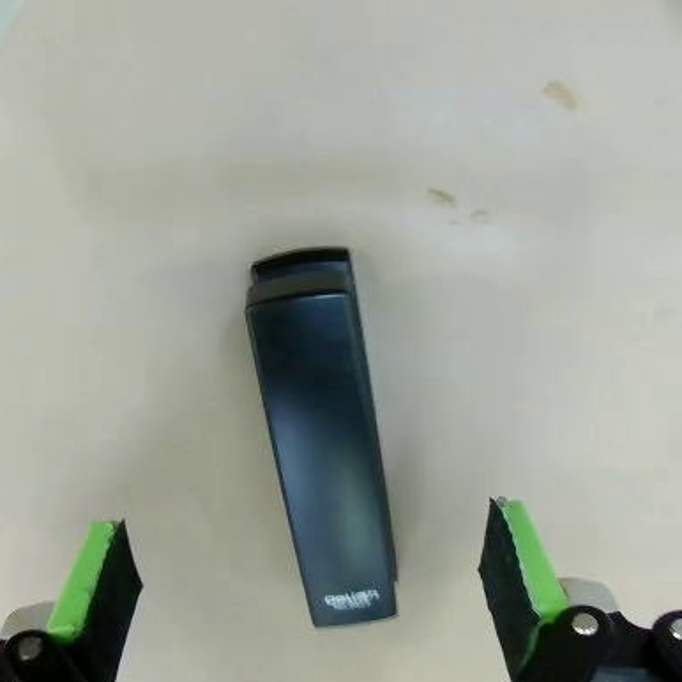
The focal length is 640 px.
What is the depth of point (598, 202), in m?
0.194
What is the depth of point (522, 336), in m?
0.203
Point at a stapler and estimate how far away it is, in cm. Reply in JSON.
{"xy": [320, 433], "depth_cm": 16.3}
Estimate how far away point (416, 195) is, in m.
0.199
